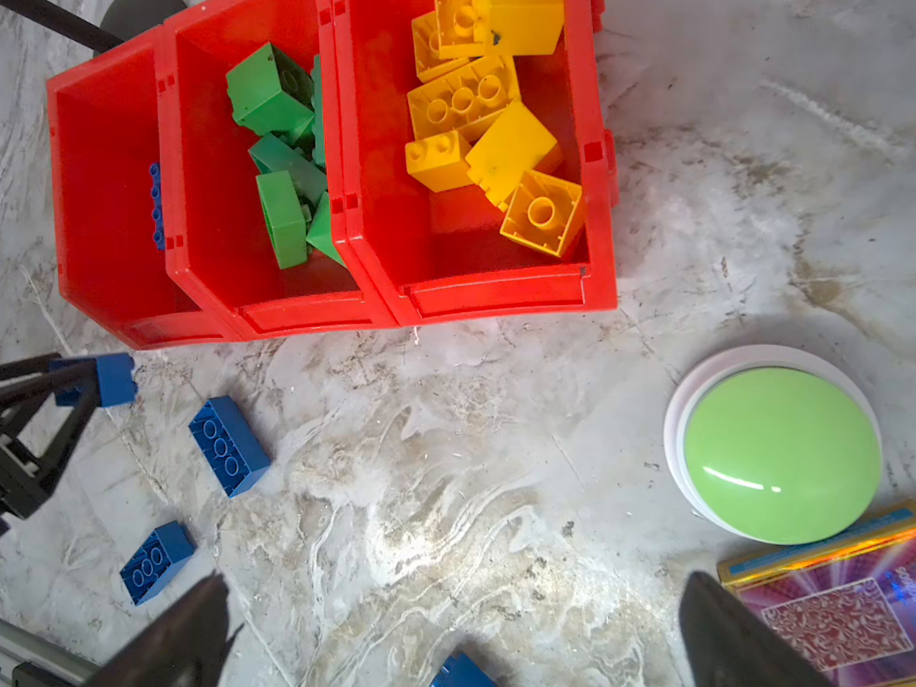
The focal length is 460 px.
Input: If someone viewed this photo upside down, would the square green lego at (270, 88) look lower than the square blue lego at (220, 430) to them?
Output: yes
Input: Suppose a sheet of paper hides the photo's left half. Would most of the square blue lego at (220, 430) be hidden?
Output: yes
